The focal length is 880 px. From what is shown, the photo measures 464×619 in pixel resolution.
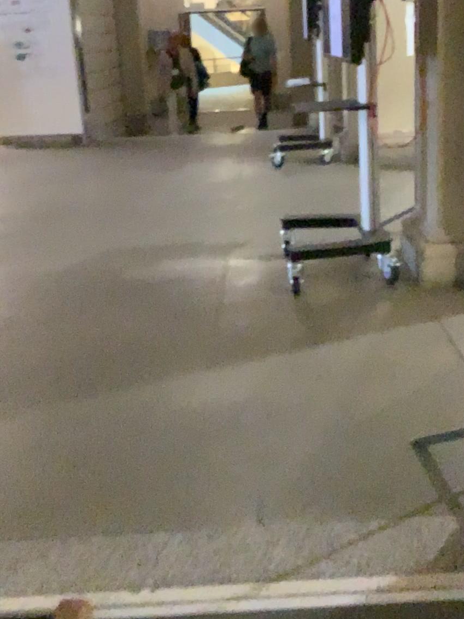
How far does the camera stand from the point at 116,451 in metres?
2.87

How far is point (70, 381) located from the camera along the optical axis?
347 cm

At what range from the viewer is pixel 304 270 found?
15.2 ft

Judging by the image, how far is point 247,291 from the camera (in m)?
4.39

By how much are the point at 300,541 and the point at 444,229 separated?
2584 millimetres

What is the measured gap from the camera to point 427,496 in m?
2.46

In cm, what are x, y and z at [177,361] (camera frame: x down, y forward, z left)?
(21, 360, 22)

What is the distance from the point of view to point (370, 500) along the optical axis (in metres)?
2.47

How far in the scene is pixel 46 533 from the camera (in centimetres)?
243

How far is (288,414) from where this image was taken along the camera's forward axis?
3.04m

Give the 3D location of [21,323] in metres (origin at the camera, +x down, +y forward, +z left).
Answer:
(0.06, 4.16, 0.97)

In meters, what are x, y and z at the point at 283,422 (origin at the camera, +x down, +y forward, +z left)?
(0.38, 2.98, -0.18)

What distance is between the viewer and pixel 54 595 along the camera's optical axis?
2171 millimetres
